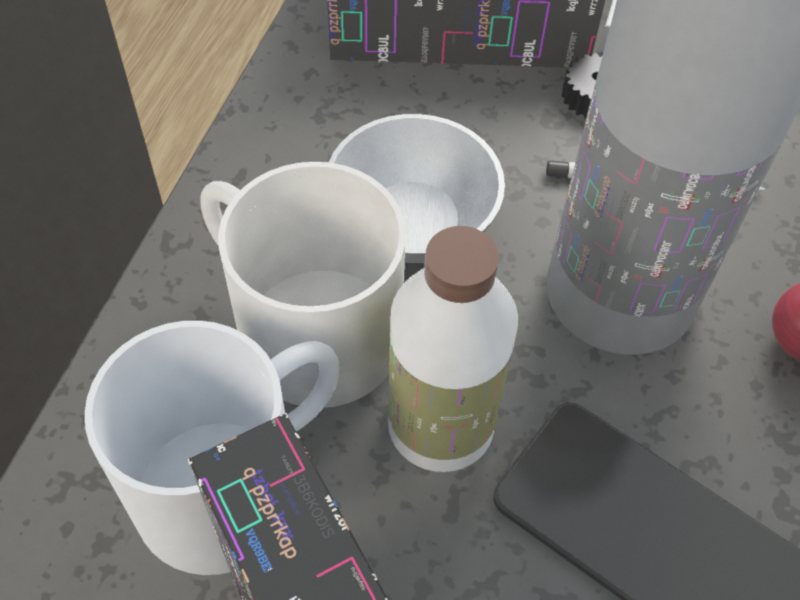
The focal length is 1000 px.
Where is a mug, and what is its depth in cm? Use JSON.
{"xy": [313, 262], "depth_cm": 57.7}
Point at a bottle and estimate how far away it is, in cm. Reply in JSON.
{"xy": [450, 352], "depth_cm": 42.7}
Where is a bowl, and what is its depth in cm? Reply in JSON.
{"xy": [428, 174], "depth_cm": 62.1}
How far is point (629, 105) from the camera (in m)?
0.424
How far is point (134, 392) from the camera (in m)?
0.467
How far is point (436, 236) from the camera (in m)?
0.413
